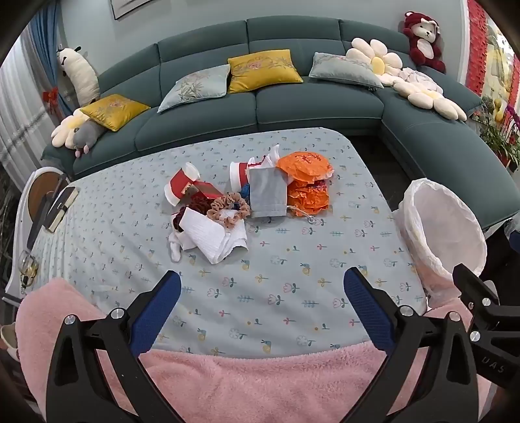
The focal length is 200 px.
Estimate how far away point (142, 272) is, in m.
0.327
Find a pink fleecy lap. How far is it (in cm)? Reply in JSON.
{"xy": [260, 383], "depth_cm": 19.1}
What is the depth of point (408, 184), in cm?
92.8
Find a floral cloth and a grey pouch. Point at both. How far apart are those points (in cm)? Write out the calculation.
Floral cloth: at (276, 293), depth ≈ 28.4 cm
Grey pouch: at (267, 192), depth ≈ 36.9 cm
Gap across the image ≈ 15.8 cm
Depth gap = 36.9 − 28.4 = 8.5 cm
Total distance = √(gap across the image² + depth gap²) = √(15.8² + 8.5²) = 17.9 cm
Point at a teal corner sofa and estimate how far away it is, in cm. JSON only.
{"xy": [260, 107], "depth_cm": 88.8}
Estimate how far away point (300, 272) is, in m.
0.301
